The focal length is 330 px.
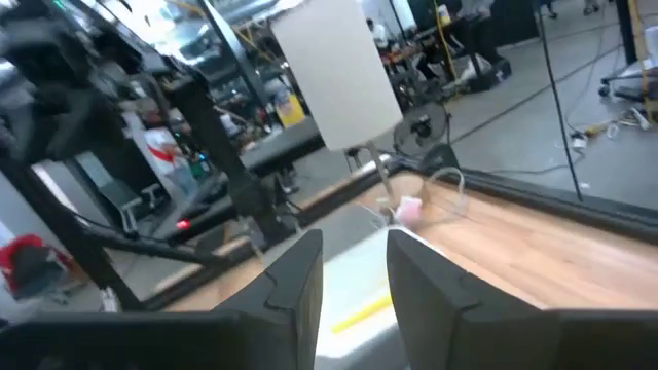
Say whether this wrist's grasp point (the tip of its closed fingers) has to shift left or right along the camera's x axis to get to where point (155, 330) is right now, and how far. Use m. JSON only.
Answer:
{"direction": "left", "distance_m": 0.029}

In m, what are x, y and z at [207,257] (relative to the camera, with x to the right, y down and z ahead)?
(-0.281, 0.164, 0.786)

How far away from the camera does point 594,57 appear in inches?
132.32

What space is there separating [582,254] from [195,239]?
104.7 cm

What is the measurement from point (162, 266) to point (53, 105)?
13.800ft

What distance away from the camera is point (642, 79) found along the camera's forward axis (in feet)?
7.17

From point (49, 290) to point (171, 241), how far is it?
512.6cm

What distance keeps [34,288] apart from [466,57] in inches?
257.75

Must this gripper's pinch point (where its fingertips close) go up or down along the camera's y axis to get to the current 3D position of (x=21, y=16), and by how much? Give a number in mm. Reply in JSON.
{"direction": "up", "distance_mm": 192}

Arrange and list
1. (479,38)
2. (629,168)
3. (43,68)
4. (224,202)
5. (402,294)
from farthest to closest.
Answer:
1. (479,38)
2. (629,168)
3. (224,202)
4. (43,68)
5. (402,294)

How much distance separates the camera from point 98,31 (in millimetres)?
403

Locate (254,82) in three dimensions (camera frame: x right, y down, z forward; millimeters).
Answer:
(-248, -366, 1155)

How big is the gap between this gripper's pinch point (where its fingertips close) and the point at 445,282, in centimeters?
4.2

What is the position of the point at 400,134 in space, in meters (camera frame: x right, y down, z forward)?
(0.756, -0.549, 3.385)

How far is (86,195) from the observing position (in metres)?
4.94

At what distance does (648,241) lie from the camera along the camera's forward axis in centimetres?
35.8

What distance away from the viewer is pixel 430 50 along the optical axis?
4662 mm

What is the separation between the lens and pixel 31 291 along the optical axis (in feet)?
14.90

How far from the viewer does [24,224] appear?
493.9cm

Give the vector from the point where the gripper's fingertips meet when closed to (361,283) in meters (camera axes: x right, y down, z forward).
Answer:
(0.037, 0.108, 0.334)

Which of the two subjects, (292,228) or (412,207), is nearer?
(412,207)

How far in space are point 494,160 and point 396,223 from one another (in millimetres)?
2230

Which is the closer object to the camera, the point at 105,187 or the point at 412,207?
the point at 412,207

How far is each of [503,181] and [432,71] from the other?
465.1 centimetres

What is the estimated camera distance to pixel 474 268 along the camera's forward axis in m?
0.44

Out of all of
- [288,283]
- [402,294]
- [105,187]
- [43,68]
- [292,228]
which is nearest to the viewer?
[288,283]

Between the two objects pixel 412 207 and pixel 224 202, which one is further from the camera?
pixel 224 202
